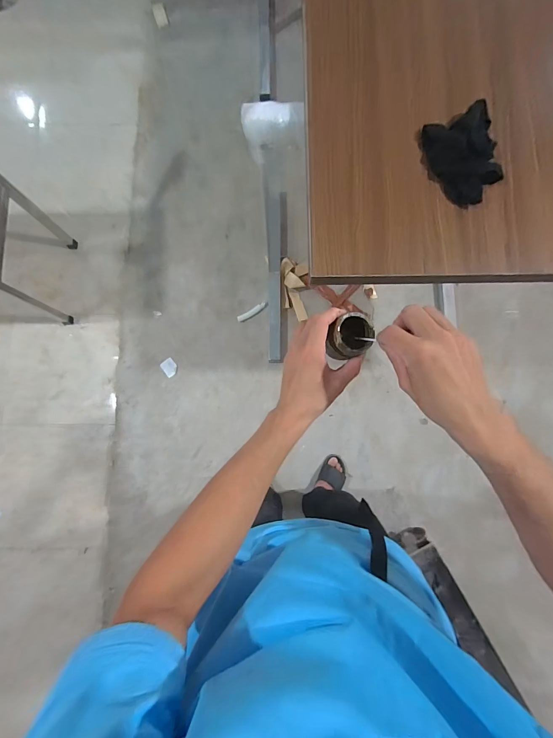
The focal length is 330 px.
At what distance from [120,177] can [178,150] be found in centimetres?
36.2

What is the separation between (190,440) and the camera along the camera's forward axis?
1.43 meters

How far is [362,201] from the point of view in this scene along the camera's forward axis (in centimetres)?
63.5

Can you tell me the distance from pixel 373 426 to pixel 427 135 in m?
1.09

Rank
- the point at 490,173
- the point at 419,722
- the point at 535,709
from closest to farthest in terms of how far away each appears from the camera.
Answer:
the point at 419,722
the point at 490,173
the point at 535,709

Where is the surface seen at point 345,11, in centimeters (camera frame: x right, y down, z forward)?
(14.1, -73.4, 68.0)

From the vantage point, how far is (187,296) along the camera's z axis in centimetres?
155.3

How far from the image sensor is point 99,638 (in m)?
0.27

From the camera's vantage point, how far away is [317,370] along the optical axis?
397mm

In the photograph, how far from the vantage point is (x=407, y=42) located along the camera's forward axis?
0.68 metres

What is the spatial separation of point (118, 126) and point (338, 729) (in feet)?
7.68

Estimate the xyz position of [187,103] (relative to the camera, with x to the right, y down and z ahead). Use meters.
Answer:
(-0.410, -1.216, 1.516)

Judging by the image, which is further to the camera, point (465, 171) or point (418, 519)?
point (418, 519)

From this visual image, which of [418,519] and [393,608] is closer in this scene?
[393,608]

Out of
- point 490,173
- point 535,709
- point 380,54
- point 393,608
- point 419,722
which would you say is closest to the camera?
point 419,722

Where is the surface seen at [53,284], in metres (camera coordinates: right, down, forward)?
(-1.002, -0.379, 1.487)

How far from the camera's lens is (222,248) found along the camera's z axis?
5.132 ft

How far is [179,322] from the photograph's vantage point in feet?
4.93

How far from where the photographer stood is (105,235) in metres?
1.62

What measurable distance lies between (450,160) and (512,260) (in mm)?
220

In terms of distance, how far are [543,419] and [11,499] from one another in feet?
7.35

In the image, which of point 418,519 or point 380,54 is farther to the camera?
point 418,519

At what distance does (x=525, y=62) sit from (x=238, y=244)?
1122 millimetres
